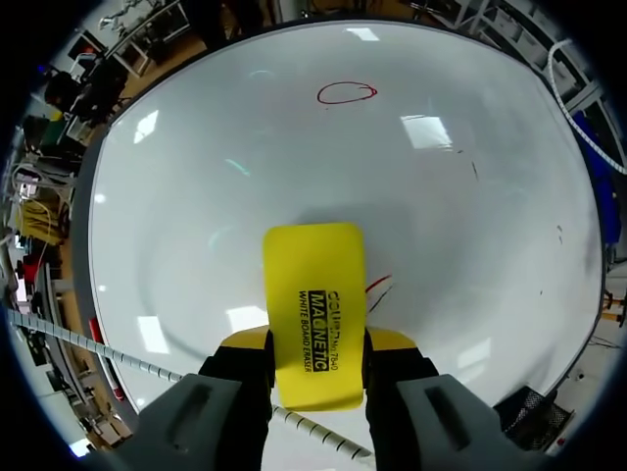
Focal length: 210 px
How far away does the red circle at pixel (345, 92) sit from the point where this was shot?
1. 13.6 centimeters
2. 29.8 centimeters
1
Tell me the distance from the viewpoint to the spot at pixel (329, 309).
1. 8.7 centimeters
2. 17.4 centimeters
1
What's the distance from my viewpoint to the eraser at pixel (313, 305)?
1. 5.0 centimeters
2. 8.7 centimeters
2
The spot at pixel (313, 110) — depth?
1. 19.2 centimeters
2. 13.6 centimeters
2
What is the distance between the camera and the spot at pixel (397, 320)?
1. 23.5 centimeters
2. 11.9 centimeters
2
